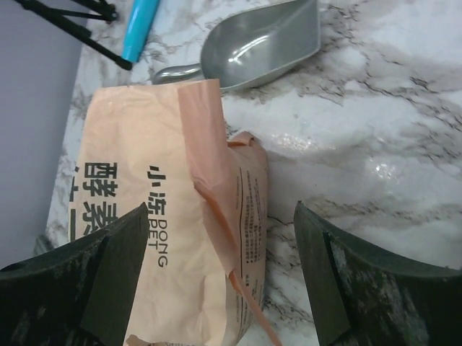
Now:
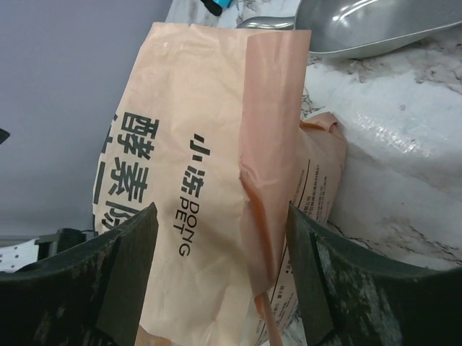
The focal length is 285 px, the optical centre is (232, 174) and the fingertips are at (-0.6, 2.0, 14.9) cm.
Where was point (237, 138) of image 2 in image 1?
[184, 159]
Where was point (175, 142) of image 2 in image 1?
[135, 176]
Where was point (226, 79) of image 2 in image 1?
[166, 120]
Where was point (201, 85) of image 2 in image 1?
[147, 128]
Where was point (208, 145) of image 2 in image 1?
[163, 171]
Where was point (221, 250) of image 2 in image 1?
[193, 249]
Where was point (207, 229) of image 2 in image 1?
[177, 237]
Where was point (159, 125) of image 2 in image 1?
[118, 166]
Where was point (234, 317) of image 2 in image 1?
[217, 299]
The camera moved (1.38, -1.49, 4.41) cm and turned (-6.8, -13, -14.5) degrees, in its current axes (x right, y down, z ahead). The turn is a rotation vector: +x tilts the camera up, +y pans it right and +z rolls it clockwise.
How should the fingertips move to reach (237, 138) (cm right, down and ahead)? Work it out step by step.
In image 1: (184, 159)
Lens distortion: small
Without the rotation = (184, 159) rotated by (6.8, 13, 14.5) degrees = (258, 122)
Shift in x = 258 - 237 = 21 px
Pixels from centre = 258 - 232 = 26 px
Depth = (focal length * move right - pixels from centre * move ahead) / shift = (285 * 1.38 - 26 * 4.41) / 21 = (393.3 - 114.66) / 21 = 278.64 / 21 = 13.3 cm
Right of the camera = (x - centre x) * depth / focal length = (237 - 232) * 13.3 / 285 = 0.2 cm
Down from the camera = (y - centre y) * depth / focal length = (138 - 174) * 13.3 / 285 = -1.7 cm
From the fingertips = (right, down, depth) - fingertips = (0.2, -1.7, 13.3) - (-0.6, 2.0, 14.9) = (0.8, -3.7, -1.6) cm
If I closed now, would that point be between the fingertips? no
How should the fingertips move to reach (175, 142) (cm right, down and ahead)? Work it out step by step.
In image 1: (135, 176)
Lens distortion: small
Without the rotation = (135, 176) rotated by (6.8, 13, 14.5) degrees = (209, 127)
Shift in x = 209 - 175 = 34 px
Pixels from centre = 209 - 232 = -23 px
Depth = (focal length * move right - pixels from centre * move ahead) / shift = (285 * 1.38 - (-23) * 4.41) / 34 = (393.3 - (-101.43)) / 34 = 494.73 / 34 = 14.6 cm
Right of the camera = (x - centre x) * depth / focal length = (175 - 232) * 14.6 / 285 = -2.9 cm
Down from the camera = (y - centre y) * depth / focal length = (142 - 174) * 14.6 / 285 = -1.6 cm
From the fingertips = (right, down, depth) - fingertips = (-2.9, -1.6, 14.6) - (-0.6, 2.0, 14.9) = (-2.3, -3.6, -0.3) cm
If I closed now, would that point be between the fingertips? no
